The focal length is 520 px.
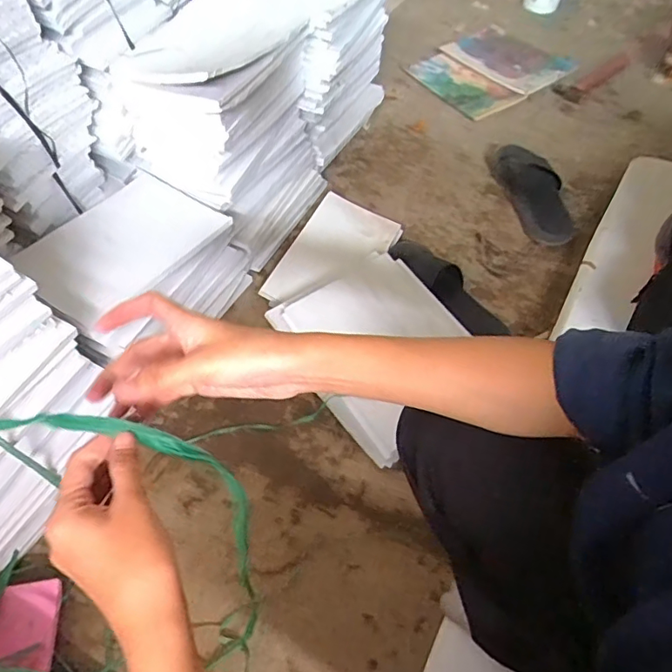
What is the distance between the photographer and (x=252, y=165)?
86.8 centimetres

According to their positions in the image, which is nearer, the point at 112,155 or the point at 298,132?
the point at 112,155

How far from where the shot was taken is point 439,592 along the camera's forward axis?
65.0cm

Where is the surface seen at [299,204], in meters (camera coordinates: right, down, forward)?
(-0.072, -0.256, 1.004)

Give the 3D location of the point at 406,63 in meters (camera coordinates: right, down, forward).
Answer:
(0.189, -0.725, 1.378)

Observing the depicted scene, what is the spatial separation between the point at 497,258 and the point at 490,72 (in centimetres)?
67.0

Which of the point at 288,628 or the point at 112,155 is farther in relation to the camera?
the point at 112,155

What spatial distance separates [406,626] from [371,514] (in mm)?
139

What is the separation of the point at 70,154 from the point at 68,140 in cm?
2.3

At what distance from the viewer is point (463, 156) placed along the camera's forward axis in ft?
3.783

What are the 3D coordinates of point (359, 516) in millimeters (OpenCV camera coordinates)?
(33, 245, 702)

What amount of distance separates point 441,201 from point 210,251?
1.706ft

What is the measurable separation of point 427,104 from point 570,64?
0.517m

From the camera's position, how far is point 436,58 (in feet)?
4.497

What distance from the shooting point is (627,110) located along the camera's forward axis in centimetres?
136.0

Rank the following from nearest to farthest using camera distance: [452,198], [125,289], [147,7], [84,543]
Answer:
[84,543], [125,289], [147,7], [452,198]

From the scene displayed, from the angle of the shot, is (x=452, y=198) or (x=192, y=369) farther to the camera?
(x=452, y=198)

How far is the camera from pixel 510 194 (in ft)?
3.509

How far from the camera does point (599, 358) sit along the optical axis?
0.341m

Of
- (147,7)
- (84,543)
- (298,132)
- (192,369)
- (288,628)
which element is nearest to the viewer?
(84,543)

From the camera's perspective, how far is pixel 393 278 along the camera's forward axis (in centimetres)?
84.4

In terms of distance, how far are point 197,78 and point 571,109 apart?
3.382ft

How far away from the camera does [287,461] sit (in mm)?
746
